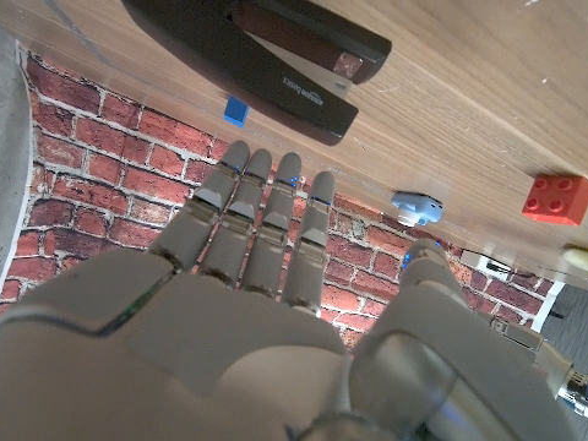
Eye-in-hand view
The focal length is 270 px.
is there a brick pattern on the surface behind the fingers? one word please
yes
What's the depth to the spot at 335,221 in m? Round it.
Approximately 0.84m.
I'm trying to tell which is farther from the camera, the spot at 67,134 or the spot near 303,44.
The spot at 67,134.
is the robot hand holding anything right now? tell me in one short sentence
no, the hand is open and isn't holding anything.
I want to know how far the spot at 77,131 is from the camera. Answer in m. Round it.
Approximately 0.66m.
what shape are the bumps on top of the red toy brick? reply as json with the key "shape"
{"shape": "round"}
How far off is the spot at 562,50 from the spot near 303,44 in m? Round it.
Approximately 0.12m.
